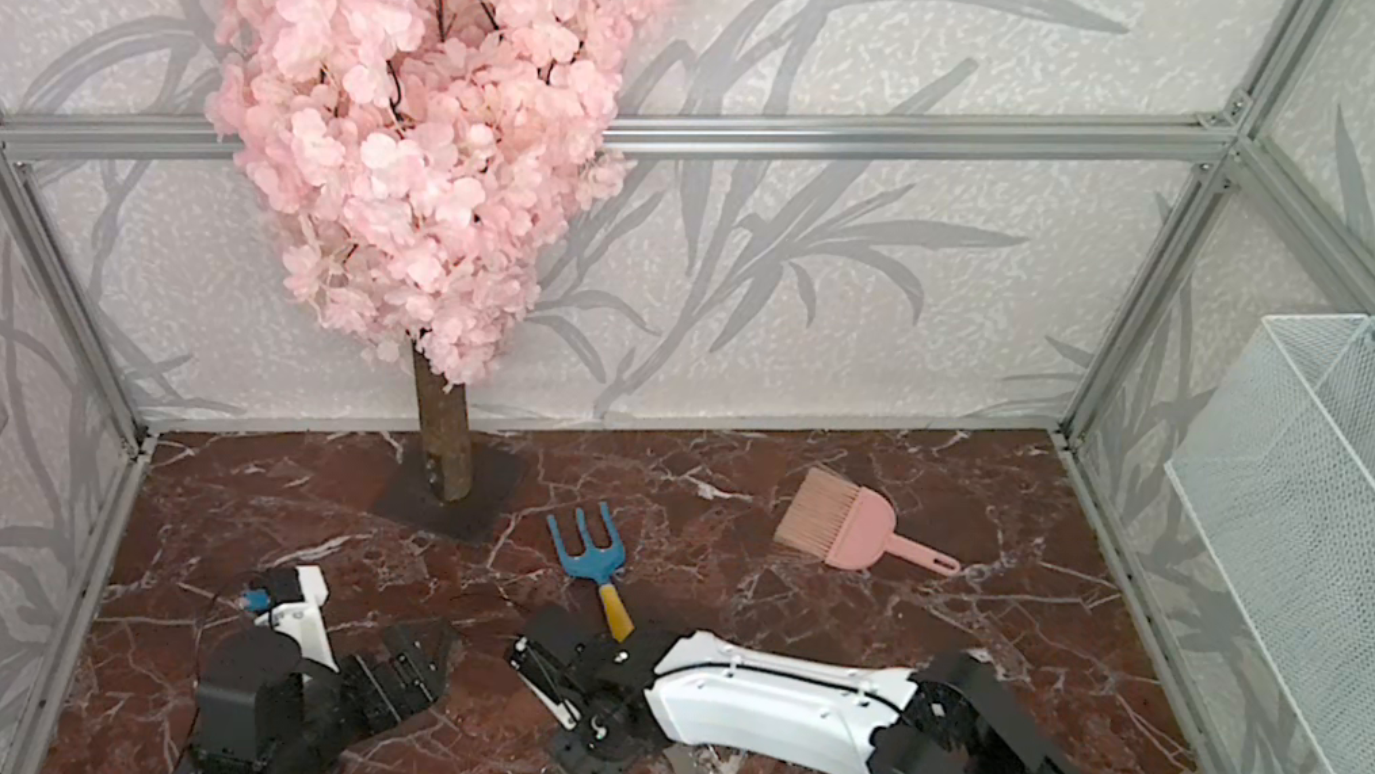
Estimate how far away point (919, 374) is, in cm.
123.0
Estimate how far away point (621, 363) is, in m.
1.21
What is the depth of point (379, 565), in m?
1.10
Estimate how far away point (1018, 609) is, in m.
1.06
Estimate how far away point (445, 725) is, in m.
0.98
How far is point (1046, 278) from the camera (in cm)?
112.3
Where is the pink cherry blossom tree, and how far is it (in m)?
(420, 110), 0.761 m
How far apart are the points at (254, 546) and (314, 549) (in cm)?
7.9
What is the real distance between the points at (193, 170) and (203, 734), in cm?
63.3
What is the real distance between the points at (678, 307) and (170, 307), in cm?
57.7
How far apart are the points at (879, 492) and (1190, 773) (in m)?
0.41
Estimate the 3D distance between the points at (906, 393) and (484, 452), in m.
0.53
